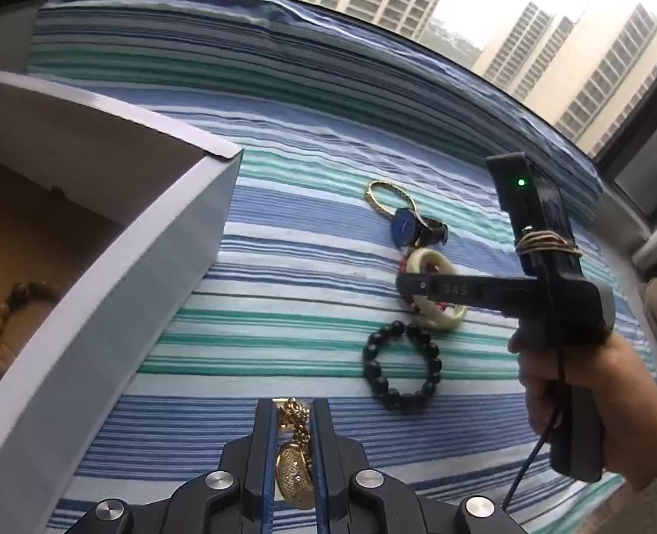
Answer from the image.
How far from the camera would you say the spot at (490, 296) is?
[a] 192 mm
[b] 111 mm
[a] 192 mm
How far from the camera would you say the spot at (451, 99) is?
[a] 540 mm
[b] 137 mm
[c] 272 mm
[a] 540 mm
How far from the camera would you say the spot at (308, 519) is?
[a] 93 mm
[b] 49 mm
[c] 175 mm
[c] 175 mm
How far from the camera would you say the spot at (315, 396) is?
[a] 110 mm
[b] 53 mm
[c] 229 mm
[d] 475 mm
[c] 229 mm
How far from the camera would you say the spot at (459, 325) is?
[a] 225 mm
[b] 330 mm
[b] 330 mm
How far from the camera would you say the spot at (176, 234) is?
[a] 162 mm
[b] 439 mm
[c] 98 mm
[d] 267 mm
[a] 162 mm
